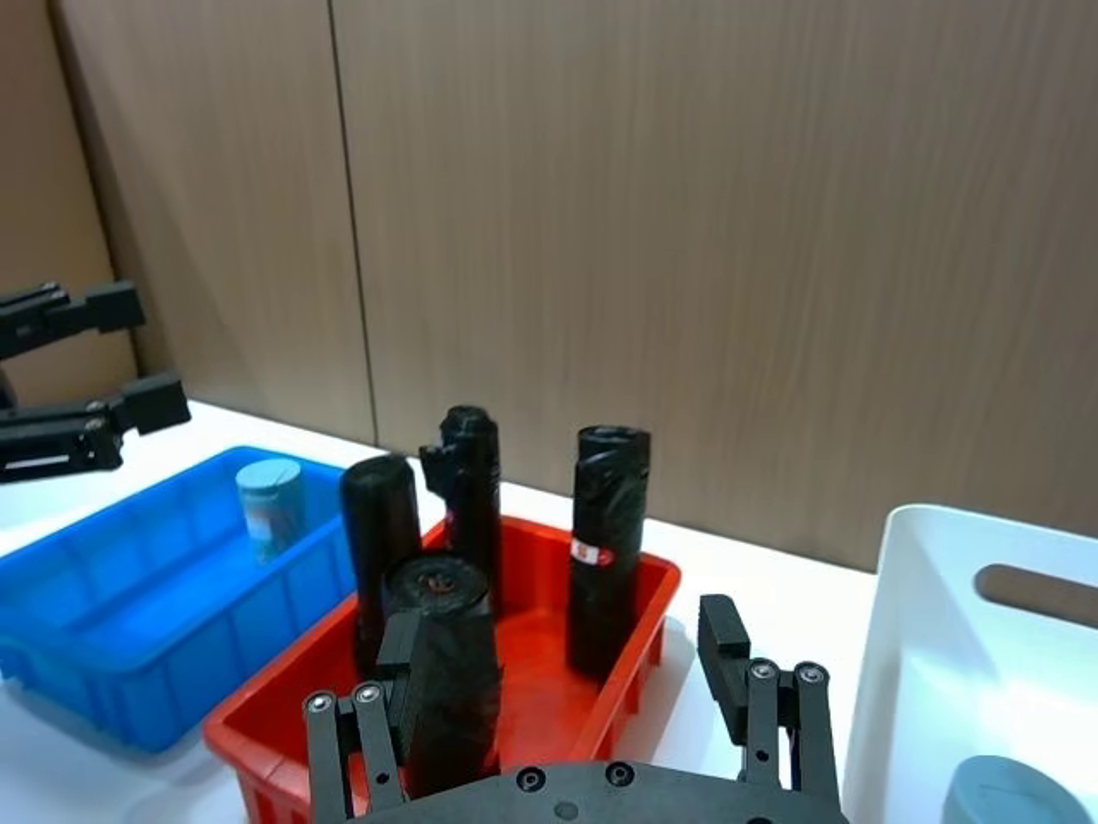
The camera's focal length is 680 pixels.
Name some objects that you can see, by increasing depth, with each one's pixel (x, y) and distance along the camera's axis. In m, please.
- black plastic bag roll: [453, 740]; 0.285 m
- black plastic bag roll: [378, 493]; 0.357 m
- black plastic bag roll: [613, 464]; 0.398 m
- red plastic bin: [549, 713]; 0.420 m
- black plastic bag roll: [462, 469]; 0.441 m
- white plastic basket: [951, 675]; 0.449 m
- blue plastic bin: [138, 617]; 0.506 m

